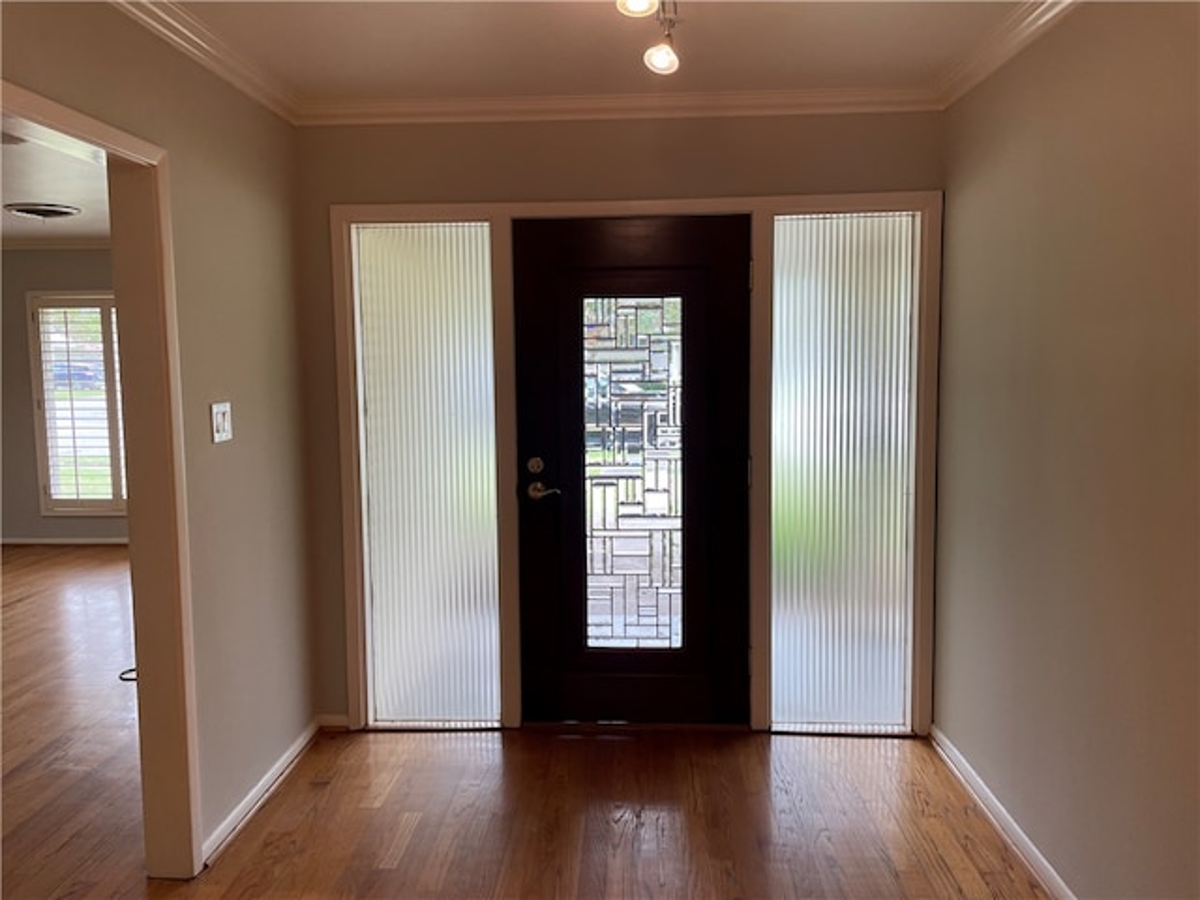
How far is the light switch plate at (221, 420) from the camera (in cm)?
235.5
